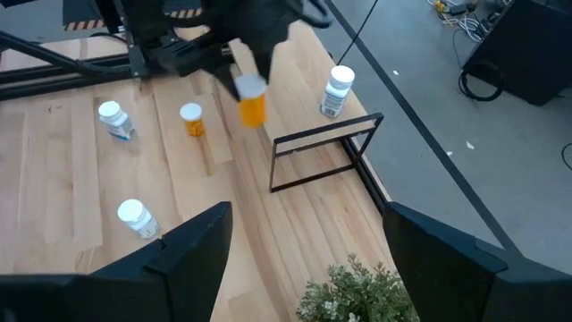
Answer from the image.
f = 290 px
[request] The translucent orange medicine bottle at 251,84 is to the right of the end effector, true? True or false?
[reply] False
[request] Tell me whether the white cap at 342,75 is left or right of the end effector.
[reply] In this image, the white cap at 342,75 sits on the gripper's right.
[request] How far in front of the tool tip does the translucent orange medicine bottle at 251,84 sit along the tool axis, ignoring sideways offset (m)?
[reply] The gripper's remaining advance to be level with the translucent orange medicine bottle at 251,84 is 0.309m.
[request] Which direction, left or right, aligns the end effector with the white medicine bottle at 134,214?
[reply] With respect to the fingers, the white medicine bottle at 134,214 is located on the left.
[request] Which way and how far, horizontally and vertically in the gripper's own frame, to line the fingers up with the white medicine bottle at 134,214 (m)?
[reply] To center the white medicine bottle at 134,214 on the tool axis, the gripper moves 0.255m to the left and 0.189m down.
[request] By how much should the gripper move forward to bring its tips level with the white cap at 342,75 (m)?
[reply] The approach depth from the fingertips to the white cap at 342,75 is about 0.398m.
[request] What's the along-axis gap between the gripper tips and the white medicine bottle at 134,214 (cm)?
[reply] Ignoring sideways offset, the white medicine bottle at 134,214 is ahead of the fingertips along the gripper's pointing direction by 31.5cm.
